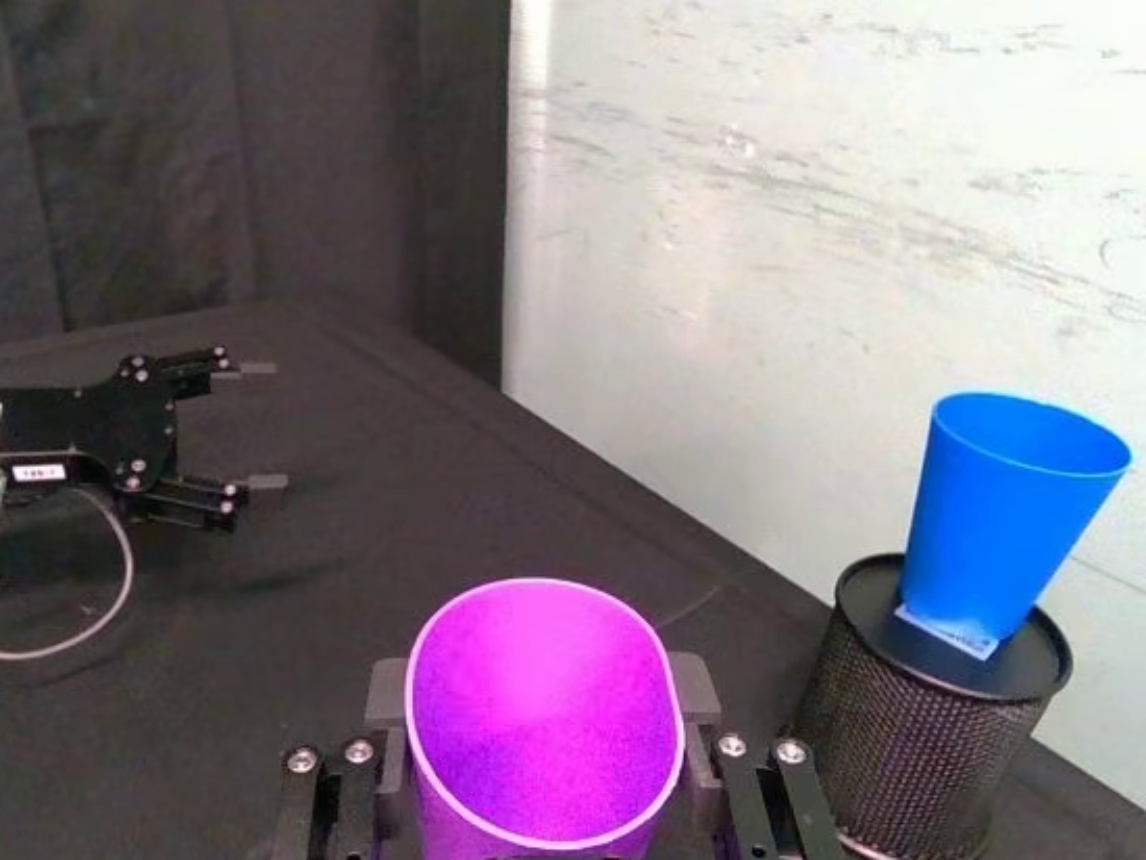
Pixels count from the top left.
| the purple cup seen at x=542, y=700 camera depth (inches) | 7 |
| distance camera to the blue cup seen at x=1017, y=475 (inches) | 11 |
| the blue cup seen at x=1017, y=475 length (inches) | 4 |
